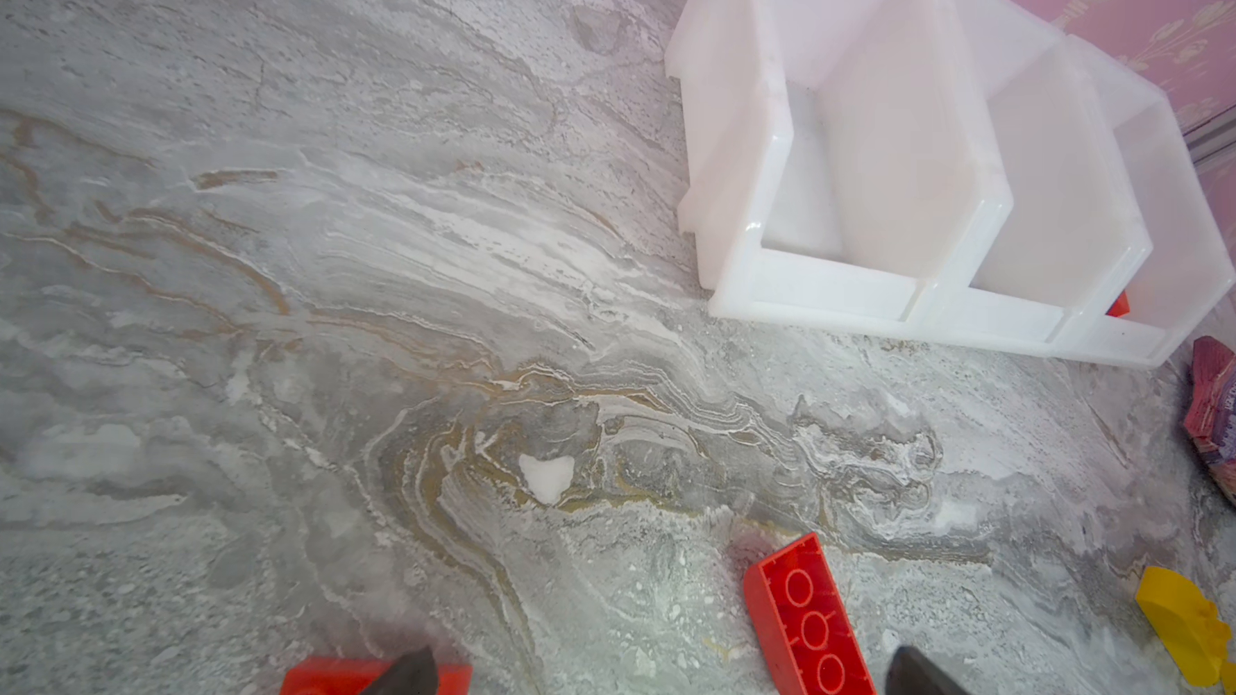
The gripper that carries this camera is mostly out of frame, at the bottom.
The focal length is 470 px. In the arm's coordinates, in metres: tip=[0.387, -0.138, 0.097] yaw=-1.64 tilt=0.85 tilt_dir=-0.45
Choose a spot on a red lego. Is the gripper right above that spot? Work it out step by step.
Red lego: pixel (807, 637)
Going straight down, the gripper lands at: (563, 627)
Error right in the image ≈ 0.097 m
Error up in the image ≈ -0.006 m
Image right, in the arm's axes = (cos(yaw), sin(yaw)) = (cos(-1.64), sin(-1.64)) = (-0.069, -0.998)
Image up, in the arm's axes = (-sin(yaw), cos(yaw)) = (0.998, -0.069)
Move = error right × image right + error up × image up = 0.097 × (-0.069, -0.998) + (-0.006) × (0.998, -0.069) = (-0.013, -0.096) m
Goal = tip + move = (0.387, -0.138) + (-0.013, -0.096) = (0.374, -0.234) m
Distance to move = √((-0.013)² + (-0.096)²) = 0.097 m
Lined up (within 0.02 m)? 0.097 ≥ 0.02, so no
